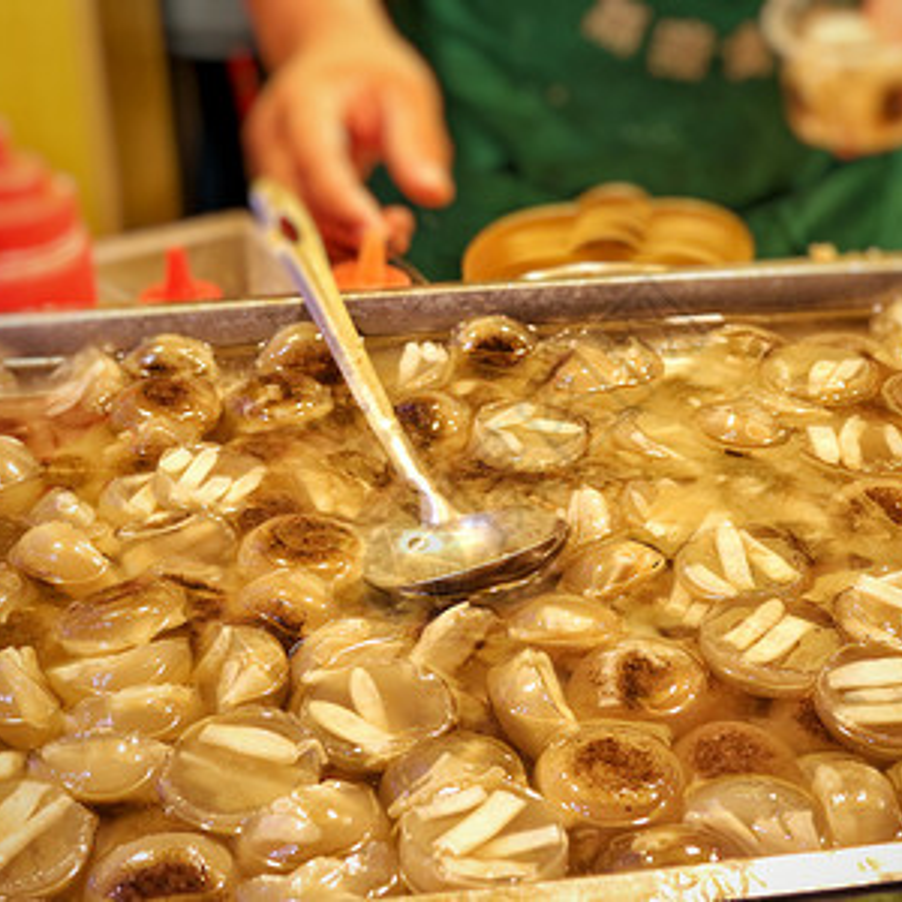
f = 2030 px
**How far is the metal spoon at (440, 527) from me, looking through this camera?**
82.2 centimetres from the camera.

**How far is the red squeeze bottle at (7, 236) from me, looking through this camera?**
110.7 centimetres from the camera.

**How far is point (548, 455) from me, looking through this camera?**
85.9 centimetres from the camera.

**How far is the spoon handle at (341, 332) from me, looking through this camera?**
87.1 centimetres from the camera.

